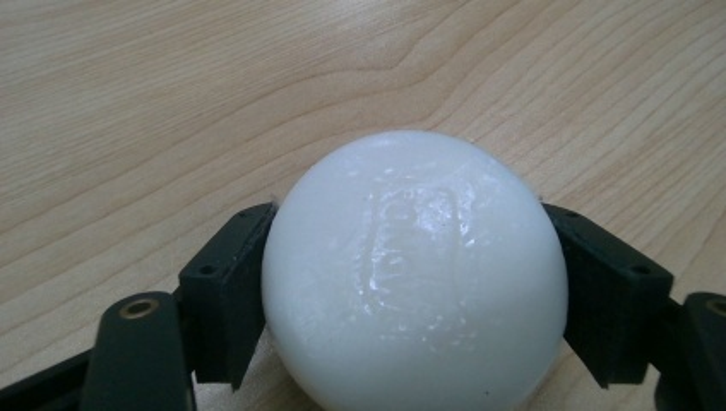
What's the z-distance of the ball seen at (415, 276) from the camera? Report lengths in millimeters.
Approximately 65 mm.

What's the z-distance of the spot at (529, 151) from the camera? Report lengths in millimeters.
Approximately 125 mm.

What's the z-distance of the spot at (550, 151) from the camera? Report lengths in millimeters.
Approximately 125 mm.

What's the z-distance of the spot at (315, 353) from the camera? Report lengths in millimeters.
Approximately 63 mm.

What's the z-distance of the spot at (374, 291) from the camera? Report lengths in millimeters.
Approximately 65 mm.

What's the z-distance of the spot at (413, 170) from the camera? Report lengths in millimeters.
Approximately 75 mm.

